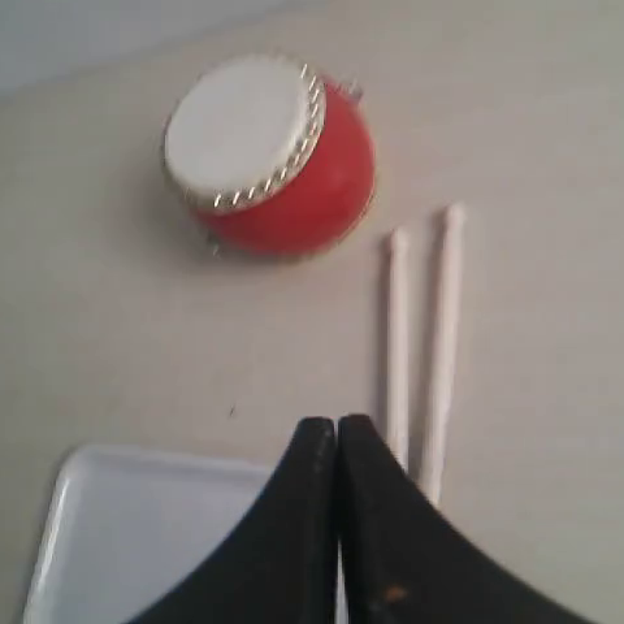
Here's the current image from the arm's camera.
how wide the drum at column 268, row 152 is? Round it.
About 6 inches.
So how far away from us is the drum at column 268, row 152 in this picture? Round it.
About 15 inches.
